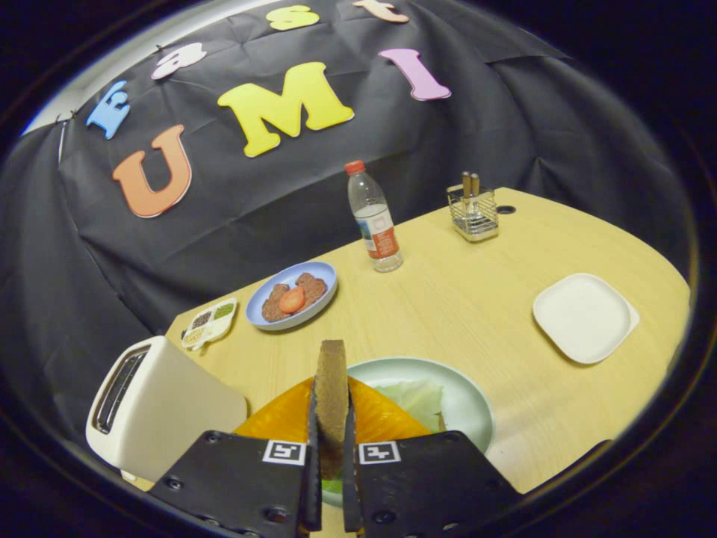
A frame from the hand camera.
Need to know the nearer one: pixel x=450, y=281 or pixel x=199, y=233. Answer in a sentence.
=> Pixel x=450, y=281 is closer to the camera.
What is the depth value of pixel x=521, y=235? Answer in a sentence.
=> The depth is 16.4 inches.
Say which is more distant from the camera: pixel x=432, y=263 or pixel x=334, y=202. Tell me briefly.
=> Farther: pixel x=334, y=202
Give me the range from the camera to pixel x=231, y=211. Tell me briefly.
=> Depth: 24.9 inches.
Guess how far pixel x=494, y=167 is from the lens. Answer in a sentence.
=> That's 28.4 inches.
